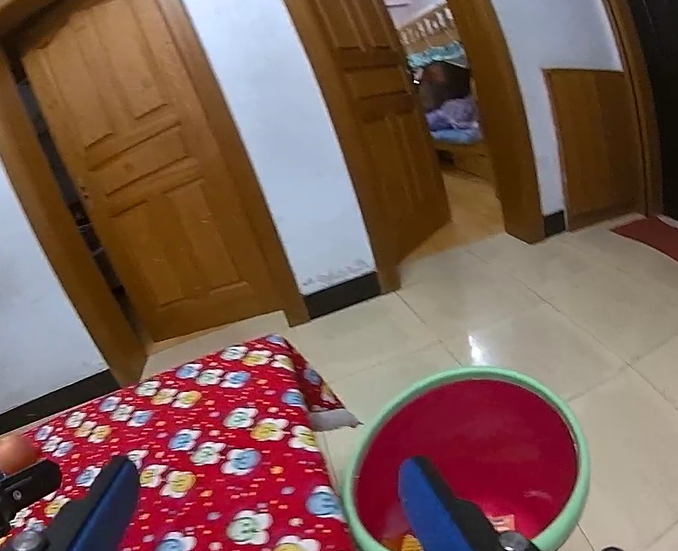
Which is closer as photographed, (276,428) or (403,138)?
(276,428)

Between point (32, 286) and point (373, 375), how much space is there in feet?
4.993

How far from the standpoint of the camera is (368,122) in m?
1.896

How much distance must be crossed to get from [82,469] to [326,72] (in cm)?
154.9

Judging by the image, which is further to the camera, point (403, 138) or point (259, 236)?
point (403, 138)

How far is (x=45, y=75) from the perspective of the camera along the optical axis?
4.694 feet

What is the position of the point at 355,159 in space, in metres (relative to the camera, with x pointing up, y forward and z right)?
(0.483, 1.618, 0.080)

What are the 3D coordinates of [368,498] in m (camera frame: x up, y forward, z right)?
(-0.229, 0.372, 0.038)

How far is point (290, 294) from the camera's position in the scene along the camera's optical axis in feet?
5.742

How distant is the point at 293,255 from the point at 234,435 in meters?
1.321

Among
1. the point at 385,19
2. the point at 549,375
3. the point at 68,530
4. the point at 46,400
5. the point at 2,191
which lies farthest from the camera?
the point at 385,19

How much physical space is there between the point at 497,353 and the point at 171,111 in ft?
5.365

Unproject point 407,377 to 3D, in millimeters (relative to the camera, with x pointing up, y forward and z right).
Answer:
(-328, 1280, 230)

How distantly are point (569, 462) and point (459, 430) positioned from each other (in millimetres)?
153

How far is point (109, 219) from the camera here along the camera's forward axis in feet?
5.790

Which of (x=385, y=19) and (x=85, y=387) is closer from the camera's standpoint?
(x=85, y=387)

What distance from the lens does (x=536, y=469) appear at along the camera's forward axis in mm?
391

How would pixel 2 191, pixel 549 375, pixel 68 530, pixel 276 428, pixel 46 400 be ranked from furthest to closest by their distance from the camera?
1. pixel 46 400
2. pixel 2 191
3. pixel 549 375
4. pixel 276 428
5. pixel 68 530

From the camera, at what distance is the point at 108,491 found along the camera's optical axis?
3.09 inches

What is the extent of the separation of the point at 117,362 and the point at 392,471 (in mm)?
1672

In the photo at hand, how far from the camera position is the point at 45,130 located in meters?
1.585

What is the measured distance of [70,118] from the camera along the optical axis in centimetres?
154.2

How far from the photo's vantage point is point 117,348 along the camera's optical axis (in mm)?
1655
